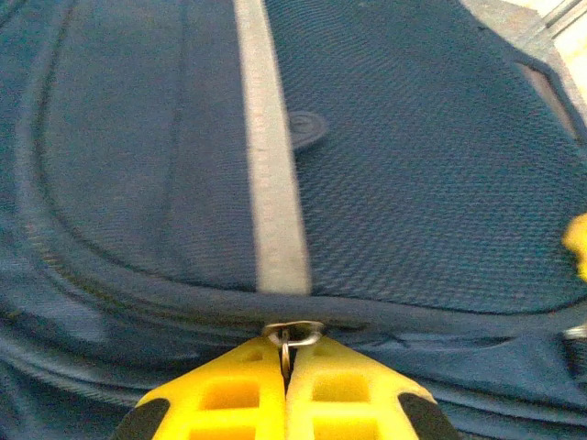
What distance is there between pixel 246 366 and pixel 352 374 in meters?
0.022

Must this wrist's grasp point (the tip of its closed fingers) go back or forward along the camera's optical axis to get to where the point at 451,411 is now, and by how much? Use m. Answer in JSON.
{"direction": "forward", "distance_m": 0.035}

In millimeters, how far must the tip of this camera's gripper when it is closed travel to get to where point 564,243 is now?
78

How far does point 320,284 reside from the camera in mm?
79

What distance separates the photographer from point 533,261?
3.63 inches

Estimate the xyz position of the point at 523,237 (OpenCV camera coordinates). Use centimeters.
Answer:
(6.3, 0.5, 9.6)

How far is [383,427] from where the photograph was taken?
0.185ft

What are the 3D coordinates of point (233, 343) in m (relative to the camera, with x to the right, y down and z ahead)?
(-0.014, 0.031, 0.091)

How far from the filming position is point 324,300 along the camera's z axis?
7.7cm

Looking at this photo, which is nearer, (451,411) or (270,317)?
(270,317)

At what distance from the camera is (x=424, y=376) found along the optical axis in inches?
4.80

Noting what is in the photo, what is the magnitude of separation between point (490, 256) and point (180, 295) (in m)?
0.076

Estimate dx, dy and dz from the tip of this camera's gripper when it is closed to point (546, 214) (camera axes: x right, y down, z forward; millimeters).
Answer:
(72, -37, 8)

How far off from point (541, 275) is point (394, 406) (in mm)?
59

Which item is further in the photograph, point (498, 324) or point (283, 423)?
point (498, 324)

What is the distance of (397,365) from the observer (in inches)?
4.54

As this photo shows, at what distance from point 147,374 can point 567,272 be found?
0.376ft

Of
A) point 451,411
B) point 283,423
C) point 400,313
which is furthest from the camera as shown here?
point 451,411

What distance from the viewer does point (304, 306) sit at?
7.6cm

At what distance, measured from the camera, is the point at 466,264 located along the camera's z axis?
88 millimetres

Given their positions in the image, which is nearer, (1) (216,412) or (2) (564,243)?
(1) (216,412)

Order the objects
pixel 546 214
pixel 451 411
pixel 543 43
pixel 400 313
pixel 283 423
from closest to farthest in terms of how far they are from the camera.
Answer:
pixel 283 423
pixel 400 313
pixel 546 214
pixel 451 411
pixel 543 43

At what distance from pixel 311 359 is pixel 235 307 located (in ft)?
0.065

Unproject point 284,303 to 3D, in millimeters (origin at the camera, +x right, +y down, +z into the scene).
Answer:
(-1, 17, 75)

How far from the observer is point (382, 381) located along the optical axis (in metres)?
0.067
